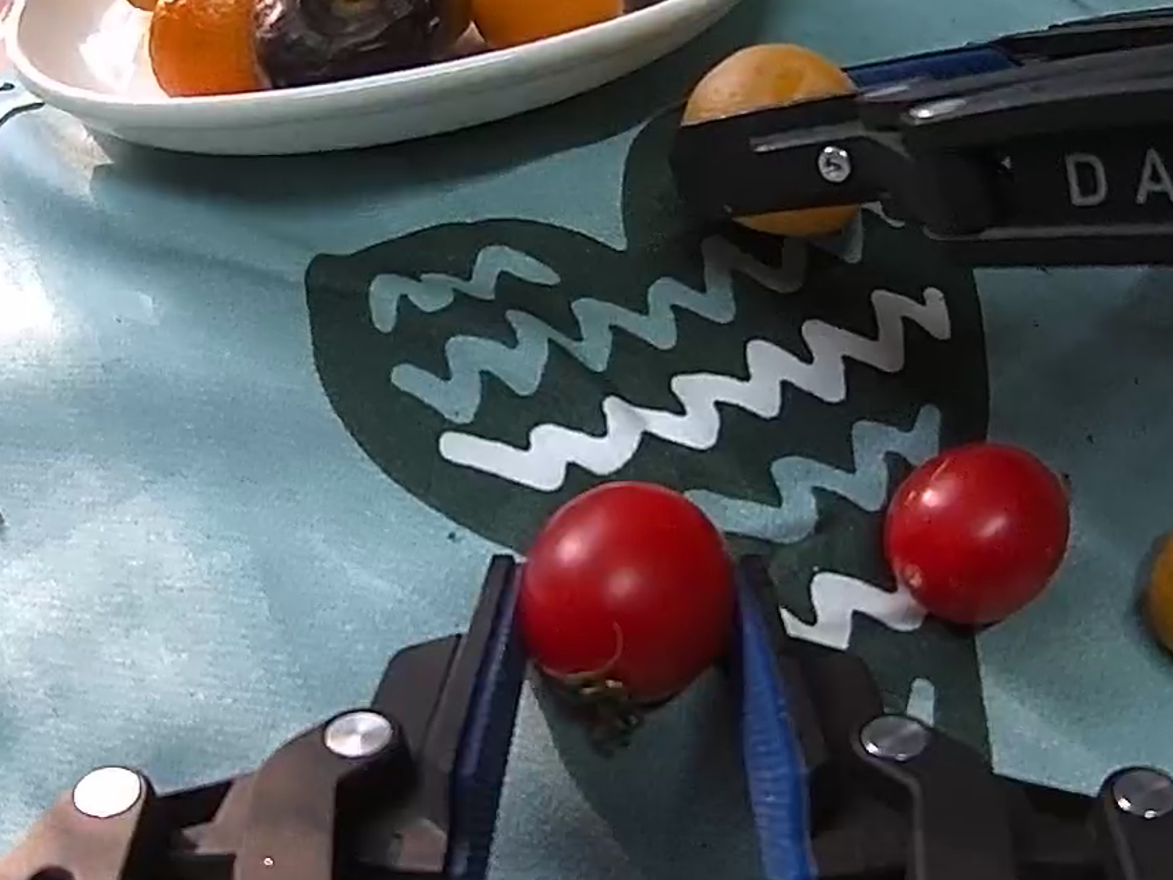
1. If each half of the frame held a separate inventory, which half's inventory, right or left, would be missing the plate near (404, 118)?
right
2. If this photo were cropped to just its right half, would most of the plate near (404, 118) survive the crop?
no
